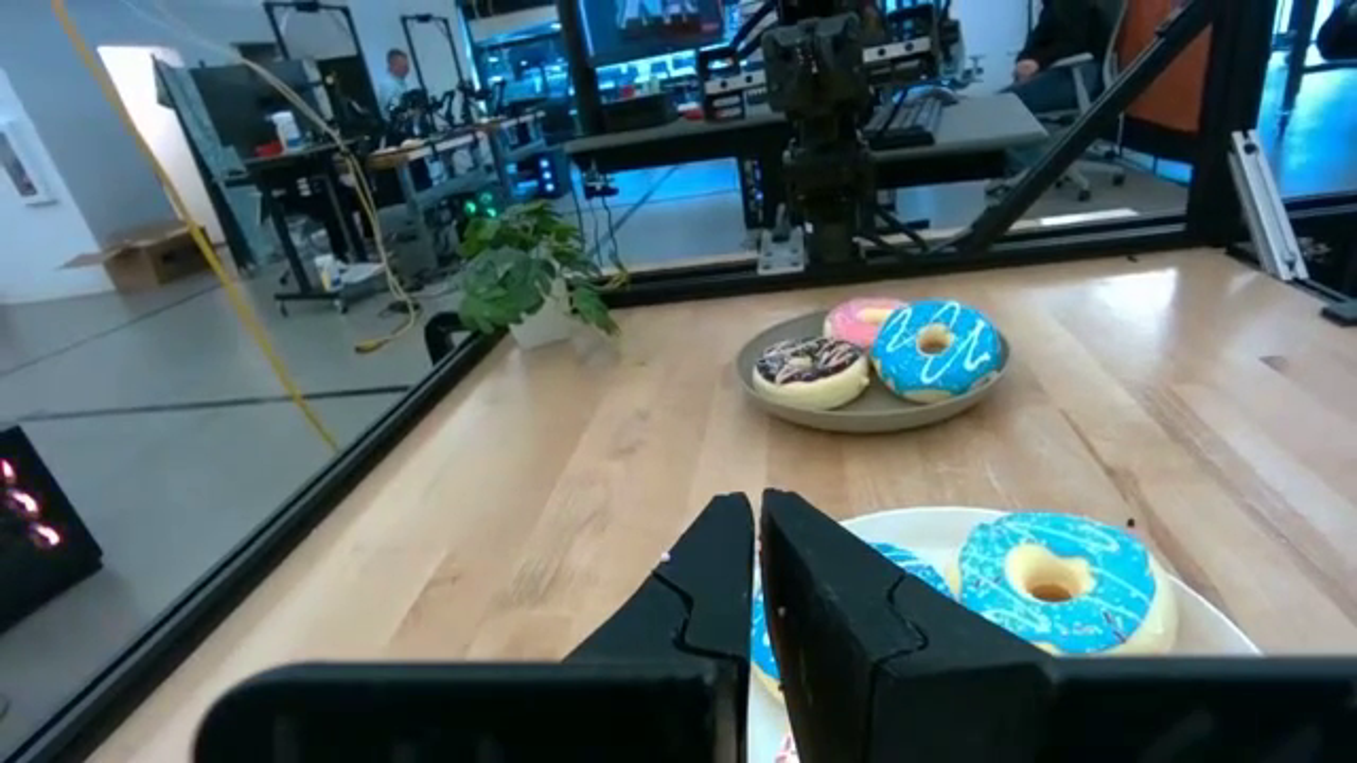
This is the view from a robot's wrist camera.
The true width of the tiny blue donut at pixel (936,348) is 8.4cm.
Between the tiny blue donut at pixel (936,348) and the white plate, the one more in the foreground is the white plate.
